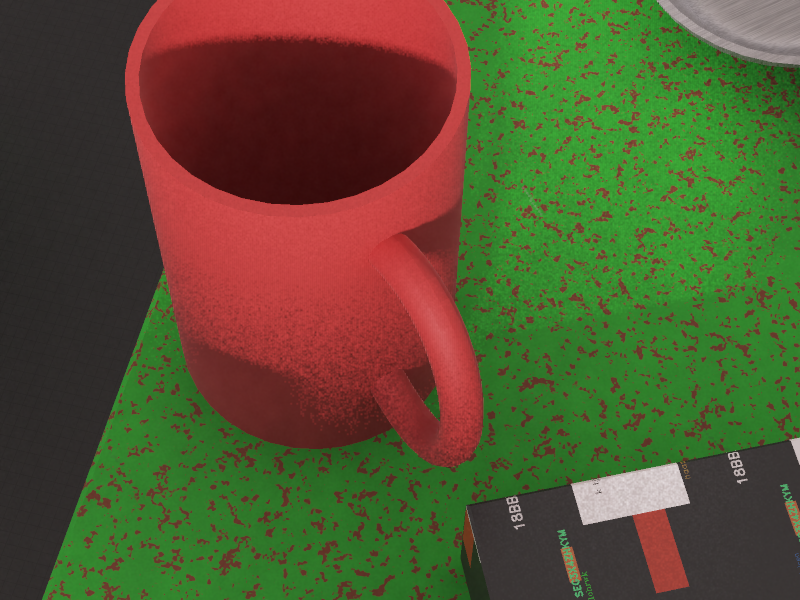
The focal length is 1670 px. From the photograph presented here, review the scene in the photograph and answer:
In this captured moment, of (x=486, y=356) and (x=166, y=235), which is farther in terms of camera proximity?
(x=486, y=356)

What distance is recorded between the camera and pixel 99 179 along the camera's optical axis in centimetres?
153.5

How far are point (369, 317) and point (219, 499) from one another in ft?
0.260

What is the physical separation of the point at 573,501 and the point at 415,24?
0.118m

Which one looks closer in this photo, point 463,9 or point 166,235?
point 166,235

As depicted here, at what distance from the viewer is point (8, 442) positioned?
1.403m

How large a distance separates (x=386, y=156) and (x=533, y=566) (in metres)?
0.118

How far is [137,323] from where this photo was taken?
1.461 m

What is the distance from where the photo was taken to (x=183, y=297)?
0.404m

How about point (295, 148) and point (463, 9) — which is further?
point (463, 9)

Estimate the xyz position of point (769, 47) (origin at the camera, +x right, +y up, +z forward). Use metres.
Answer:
(0.112, 0.076, 0.506)

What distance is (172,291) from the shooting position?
41.4 centimetres

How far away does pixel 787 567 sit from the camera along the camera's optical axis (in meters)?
0.390

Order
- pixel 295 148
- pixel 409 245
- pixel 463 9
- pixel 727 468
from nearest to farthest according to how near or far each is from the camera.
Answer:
pixel 409 245
pixel 727 468
pixel 295 148
pixel 463 9

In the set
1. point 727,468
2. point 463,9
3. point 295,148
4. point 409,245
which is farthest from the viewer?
point 463,9

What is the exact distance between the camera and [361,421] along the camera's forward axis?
1.427 ft

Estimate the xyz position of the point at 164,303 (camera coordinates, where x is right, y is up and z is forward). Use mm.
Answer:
(-66, -1, 466)

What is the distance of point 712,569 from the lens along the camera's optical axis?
0.390 metres

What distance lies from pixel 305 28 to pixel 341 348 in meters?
0.078

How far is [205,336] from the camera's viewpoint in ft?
1.346

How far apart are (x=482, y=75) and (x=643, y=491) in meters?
0.159

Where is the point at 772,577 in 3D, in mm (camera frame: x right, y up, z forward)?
(87, -65, 389)

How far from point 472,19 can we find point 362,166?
0.289ft
